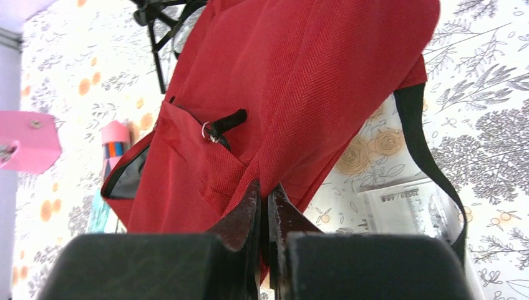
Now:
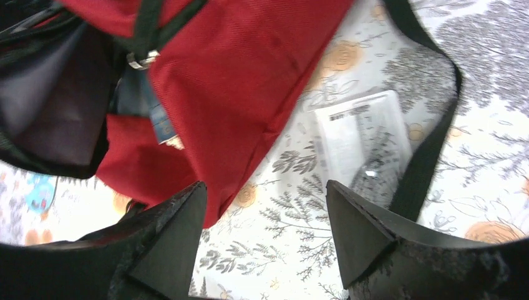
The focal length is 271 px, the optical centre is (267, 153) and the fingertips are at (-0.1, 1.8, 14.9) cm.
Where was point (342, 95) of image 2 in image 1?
[391, 178]
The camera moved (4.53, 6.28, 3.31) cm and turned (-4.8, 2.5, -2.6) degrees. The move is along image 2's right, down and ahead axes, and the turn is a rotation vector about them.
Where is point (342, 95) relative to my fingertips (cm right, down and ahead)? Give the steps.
Match in image 1: (391, 178)
Lens distortion: small
With the camera's turn undone = (391, 178) rotated by (4.8, -2.5, 2.6) degrees = (376, 160)
Disparity in y = 160 - 95 = 65 px
Pixels from centre = 160 - 153 = 7 px
Depth = (focal length × move down - pixels from centre × move ahead) / disparity = (271 × 6.28 - 7 × 3.31) / 65 = (1701.88 - 23.17) / 65 = 1678.71 / 65 = 25.8 cm
Right of the camera = (x - centre x) × depth / focal length = (342 - 267) × 25.8 / 271 = 7.1 cm
Down from the camera = (y - centre y) × depth / focal length = (95 - 153) × 25.8 / 271 = -5.5 cm
From the fingertips = (right, down, depth) - fingertips = (7.1, -5.5, 25.8) - (-0.1, 1.8, 14.9) = (7.2, -7.3, 10.9) cm
Between the fingers? no
